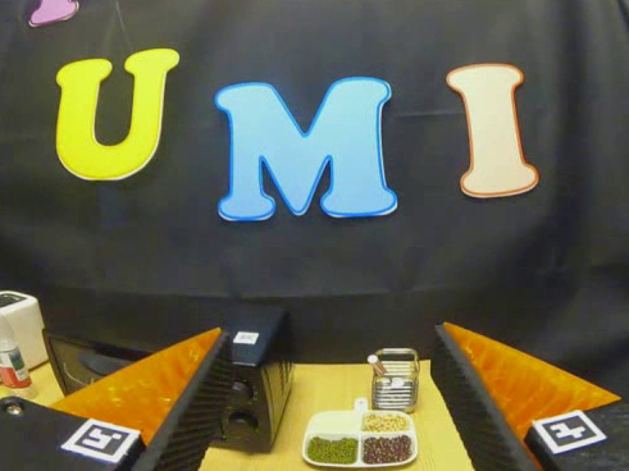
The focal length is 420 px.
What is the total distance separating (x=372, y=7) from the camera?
74.5 cm

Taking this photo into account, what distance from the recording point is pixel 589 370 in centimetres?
72.4

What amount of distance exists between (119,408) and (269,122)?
0.734 m

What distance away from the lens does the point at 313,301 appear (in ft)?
2.595

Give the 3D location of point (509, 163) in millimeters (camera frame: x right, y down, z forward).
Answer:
(382, -148, 730)

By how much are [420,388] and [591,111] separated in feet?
2.367

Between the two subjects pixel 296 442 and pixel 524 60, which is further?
pixel 524 60

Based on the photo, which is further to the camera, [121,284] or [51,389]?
[121,284]

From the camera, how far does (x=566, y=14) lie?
2.285ft

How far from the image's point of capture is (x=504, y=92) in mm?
725

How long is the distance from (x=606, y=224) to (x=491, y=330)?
1.145ft

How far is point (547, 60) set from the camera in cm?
71.1

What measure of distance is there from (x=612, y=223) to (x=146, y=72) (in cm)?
107.9

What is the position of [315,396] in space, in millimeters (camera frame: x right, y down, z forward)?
(0, 332, 692)

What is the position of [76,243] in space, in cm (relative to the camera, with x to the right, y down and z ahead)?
(-54.4, 4.5, 83.5)

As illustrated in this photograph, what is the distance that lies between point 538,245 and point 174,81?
853mm

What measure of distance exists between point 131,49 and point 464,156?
78.6 cm

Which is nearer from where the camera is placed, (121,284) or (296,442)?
(296,442)

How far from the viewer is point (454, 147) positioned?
2.436 feet

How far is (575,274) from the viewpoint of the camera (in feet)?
2.430

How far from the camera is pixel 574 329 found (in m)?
0.738
